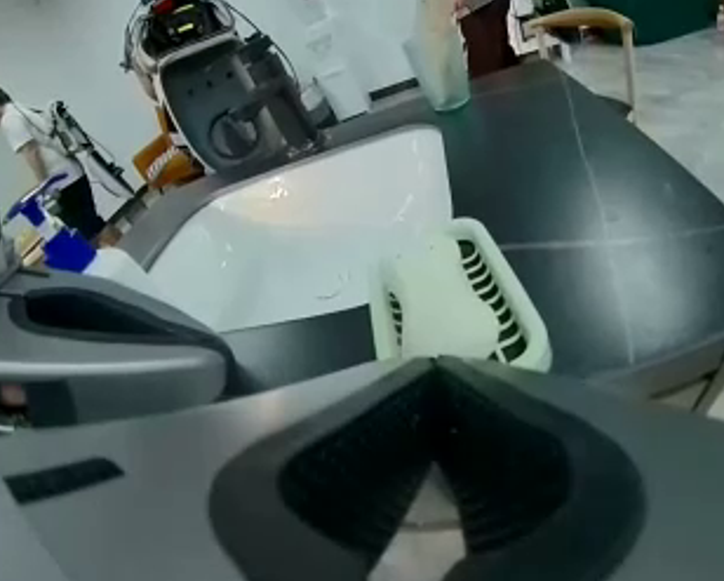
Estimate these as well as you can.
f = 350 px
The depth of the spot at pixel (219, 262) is 55.1 cm.
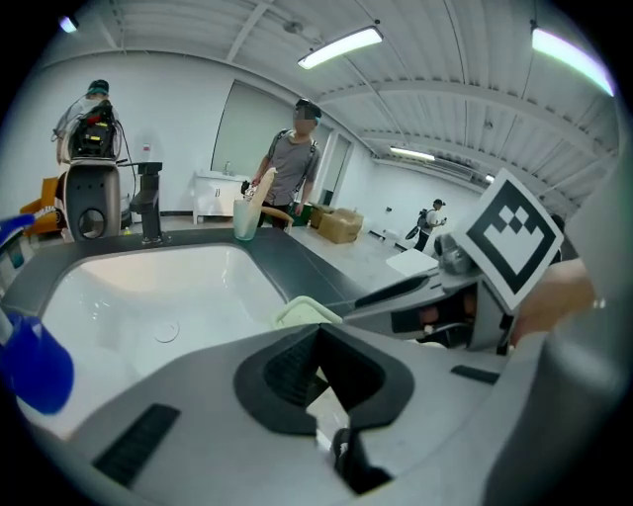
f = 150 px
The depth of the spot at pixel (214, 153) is 188.4 cm.
